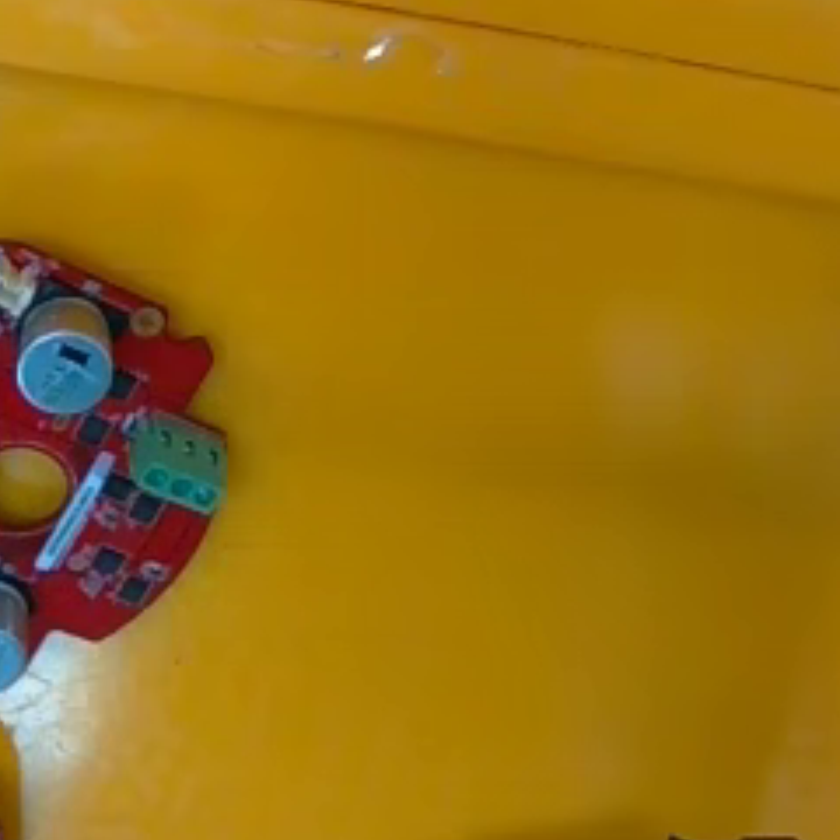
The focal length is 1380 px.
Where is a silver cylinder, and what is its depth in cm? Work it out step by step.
Pixel: (61, 355)
Edges: (64, 299), (64, 414)
Apparent size = 414 - 299 = 115 px
Physical size: about 2.0 cm
Distance from the camera = focal length * physical size / apparent size = 1380 * 2.0 / 115 = 24.0 cm
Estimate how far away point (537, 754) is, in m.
0.298
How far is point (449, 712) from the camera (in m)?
0.292
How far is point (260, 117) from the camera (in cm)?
24.6
